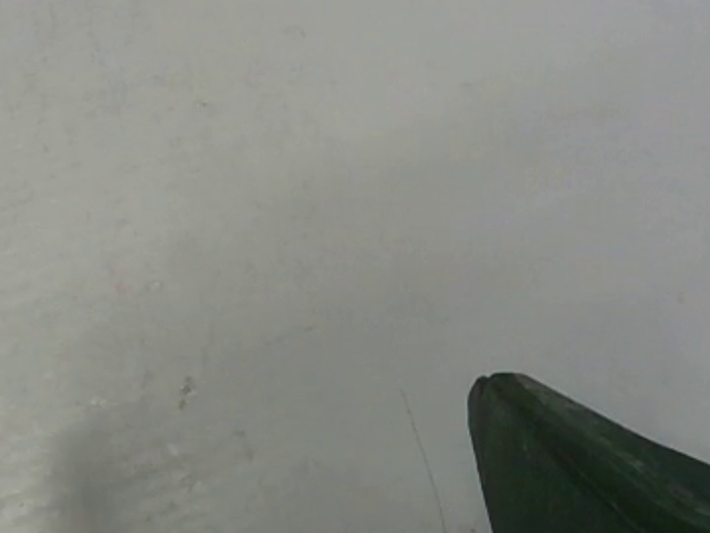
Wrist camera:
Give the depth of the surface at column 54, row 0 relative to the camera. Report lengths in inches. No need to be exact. 9 inches
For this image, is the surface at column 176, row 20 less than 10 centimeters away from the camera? No
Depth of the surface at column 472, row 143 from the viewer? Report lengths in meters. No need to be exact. 0.22 meters
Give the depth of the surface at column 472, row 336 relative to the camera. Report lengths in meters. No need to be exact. 0.20 meters
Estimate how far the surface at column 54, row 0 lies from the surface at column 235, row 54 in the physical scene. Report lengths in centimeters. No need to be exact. 5 centimeters
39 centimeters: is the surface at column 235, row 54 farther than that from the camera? No
